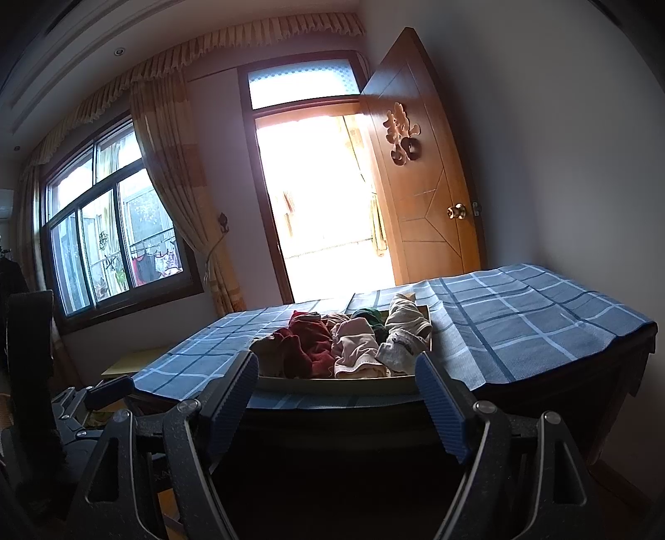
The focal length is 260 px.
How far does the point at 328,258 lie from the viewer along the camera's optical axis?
2.88 m

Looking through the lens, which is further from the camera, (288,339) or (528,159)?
(528,159)

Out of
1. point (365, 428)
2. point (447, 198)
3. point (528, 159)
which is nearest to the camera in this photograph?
point (365, 428)

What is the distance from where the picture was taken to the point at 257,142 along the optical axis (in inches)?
54.94

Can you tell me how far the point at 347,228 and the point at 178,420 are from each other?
3.06 meters

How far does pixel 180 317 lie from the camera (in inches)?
58.63

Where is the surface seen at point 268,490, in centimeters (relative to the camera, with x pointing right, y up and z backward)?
(-11.1, -33.7, -31.1)

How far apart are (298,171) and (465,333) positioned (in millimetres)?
2554

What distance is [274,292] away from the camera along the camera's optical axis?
5.163ft

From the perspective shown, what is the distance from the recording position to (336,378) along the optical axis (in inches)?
13.18

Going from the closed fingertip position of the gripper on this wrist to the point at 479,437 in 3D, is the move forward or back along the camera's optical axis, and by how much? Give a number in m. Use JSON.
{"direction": "back", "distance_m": 0.065}

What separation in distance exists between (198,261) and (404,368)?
4.940 feet

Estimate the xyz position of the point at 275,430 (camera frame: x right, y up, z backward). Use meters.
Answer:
(-0.086, -0.207, -0.320)

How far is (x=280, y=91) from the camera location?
4.524 ft

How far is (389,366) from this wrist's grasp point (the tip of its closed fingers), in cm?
22.7

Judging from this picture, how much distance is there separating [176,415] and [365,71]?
6.933 ft

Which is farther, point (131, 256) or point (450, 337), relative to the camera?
point (131, 256)

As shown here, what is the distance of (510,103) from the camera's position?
531mm

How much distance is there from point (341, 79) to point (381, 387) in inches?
77.86

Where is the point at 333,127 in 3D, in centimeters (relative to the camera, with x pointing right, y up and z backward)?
(-2.4, 198.4, -276.1)

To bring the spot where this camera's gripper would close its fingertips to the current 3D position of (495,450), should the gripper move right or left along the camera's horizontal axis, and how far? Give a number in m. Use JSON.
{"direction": "right", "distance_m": 0.047}

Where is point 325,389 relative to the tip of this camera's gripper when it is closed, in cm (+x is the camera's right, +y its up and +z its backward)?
(-1.5, -10.6, -20.3)

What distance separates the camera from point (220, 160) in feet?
4.50

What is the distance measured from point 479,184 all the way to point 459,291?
54.8 cm

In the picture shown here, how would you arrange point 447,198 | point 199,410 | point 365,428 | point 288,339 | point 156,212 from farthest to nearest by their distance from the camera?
point 156,212 → point 447,198 → point 288,339 → point 365,428 → point 199,410

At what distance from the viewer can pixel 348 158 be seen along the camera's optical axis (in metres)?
2.85

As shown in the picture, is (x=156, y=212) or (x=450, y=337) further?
(x=156, y=212)
